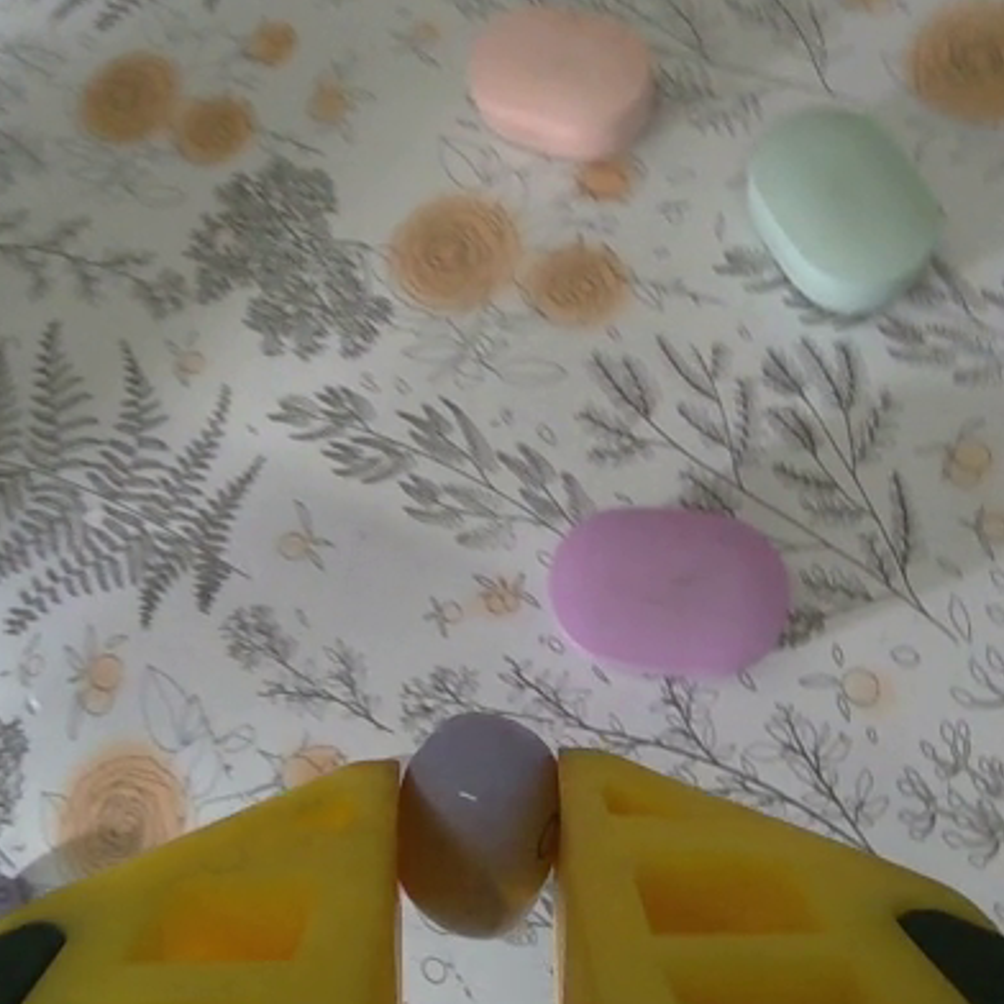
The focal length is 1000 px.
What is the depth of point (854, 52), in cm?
31.5
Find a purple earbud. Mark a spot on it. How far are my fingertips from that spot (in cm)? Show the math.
Where the fingertips would meet: at (476, 808), depth ≈ 9.3 cm
Purple earbud: at (480, 833), depth ≈ 8.4 cm
Ahead = object depth - fingertip depth = 8.4 - 9.3 = -0.9 cm
Right of the fingertips ≈ 0.0 cm
Down from the fingertips ≈ -0.1 cm
Straight-line distance = √(ahead² + right² + down²) = √((-0.9)² + 0.0² + (-0.1)²) = 0.9 cm
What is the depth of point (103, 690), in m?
0.293
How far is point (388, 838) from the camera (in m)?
0.075
